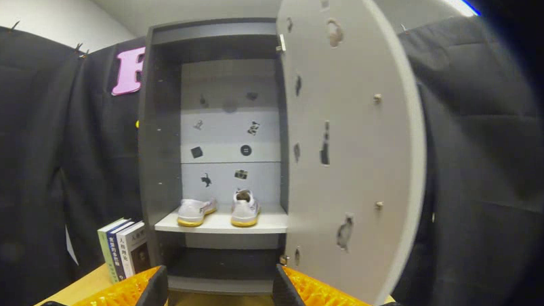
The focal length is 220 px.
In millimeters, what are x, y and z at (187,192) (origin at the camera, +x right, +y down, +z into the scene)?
(-297, 159, 738)

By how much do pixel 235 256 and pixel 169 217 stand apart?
265 millimetres

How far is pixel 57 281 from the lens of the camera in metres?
0.475

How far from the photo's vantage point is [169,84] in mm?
621

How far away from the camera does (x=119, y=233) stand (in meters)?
0.497

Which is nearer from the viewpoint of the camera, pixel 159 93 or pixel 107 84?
pixel 159 93

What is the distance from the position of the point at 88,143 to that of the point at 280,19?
3.151 ft

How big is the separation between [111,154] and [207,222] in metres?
0.640

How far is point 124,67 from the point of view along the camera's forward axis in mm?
843

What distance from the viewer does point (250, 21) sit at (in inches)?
21.61

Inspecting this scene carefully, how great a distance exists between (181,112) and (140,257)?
0.604 meters

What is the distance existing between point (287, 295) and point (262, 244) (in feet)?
2.143

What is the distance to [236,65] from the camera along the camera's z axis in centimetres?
78.1

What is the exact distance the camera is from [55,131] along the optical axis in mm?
672

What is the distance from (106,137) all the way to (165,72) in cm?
50.1

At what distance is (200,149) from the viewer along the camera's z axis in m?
0.750

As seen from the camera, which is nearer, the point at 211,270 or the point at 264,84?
the point at 211,270

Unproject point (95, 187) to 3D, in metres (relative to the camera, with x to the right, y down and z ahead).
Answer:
(-0.781, 0.155, 0.751)

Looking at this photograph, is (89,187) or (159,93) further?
(89,187)

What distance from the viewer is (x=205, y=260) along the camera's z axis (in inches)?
22.89

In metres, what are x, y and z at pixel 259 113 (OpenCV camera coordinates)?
(-0.039, -0.162, 0.780)
